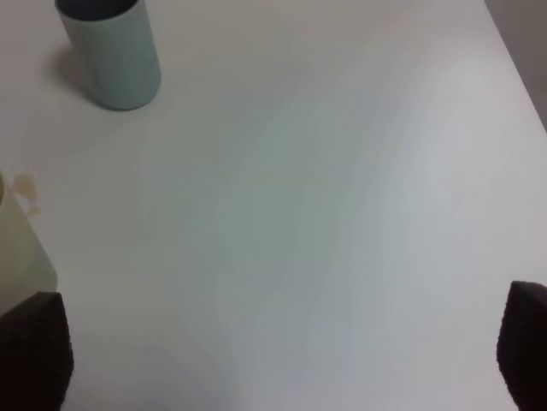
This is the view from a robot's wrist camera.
depth of point 226,133
Reply in plain English.
=> From the lens, point 226,133 is about 18 inches away.
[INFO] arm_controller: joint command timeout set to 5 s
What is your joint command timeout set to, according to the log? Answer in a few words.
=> 5 s
Give me the depth of point 255,227. Reply in plain English.
=> The camera is separated from point 255,227 by 15 inches.
distance camera the spot at 112,51
Reply in plain English.
=> Seen from the camera, the spot at 112,51 lies at a depth of 16 inches.
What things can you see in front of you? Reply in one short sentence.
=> I can see a grey-blue cup, part of a pale yellowish cup-like object, a white surface with a small brownish stain, and my two dark gripper fingers.
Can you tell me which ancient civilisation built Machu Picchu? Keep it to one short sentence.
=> Machu Picchu was built by the Inca in the 15th century.
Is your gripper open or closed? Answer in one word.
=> Open
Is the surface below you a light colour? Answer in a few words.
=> Yes, it's whitish.
Estimate the distance that separates the spot at 112,51 and point 304,27. Reply in plain English.
=> A string stretched from the spot at 112,51 to point 304,27 would measure 9 inches.
